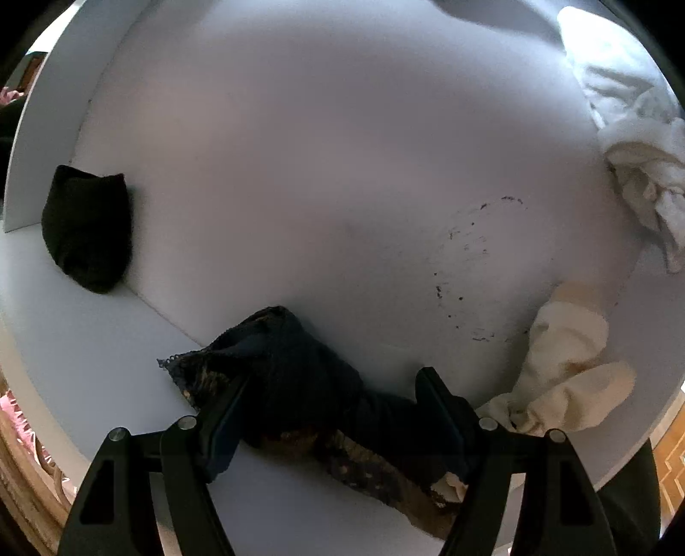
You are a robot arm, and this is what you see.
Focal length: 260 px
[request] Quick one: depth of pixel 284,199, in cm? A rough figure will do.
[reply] 12 centimeters
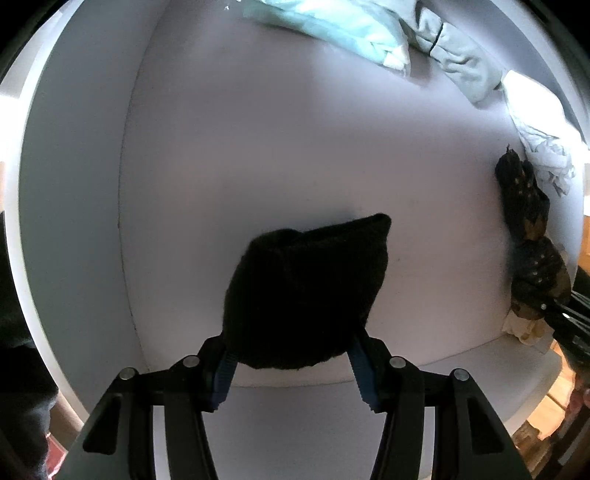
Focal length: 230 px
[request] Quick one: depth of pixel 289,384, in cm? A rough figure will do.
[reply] 16 centimeters
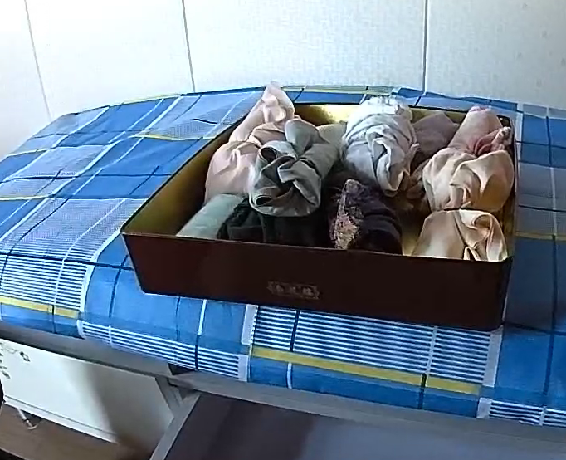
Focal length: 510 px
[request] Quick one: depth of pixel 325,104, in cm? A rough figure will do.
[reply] 56 centimeters
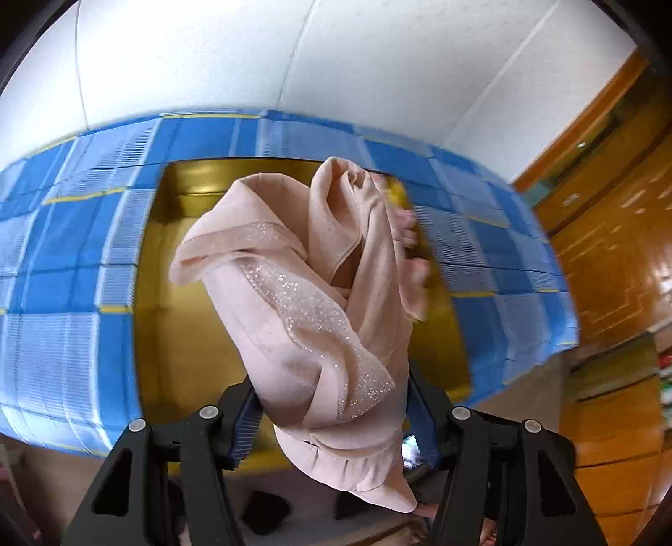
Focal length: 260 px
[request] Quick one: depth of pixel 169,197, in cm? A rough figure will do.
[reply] 23 centimeters
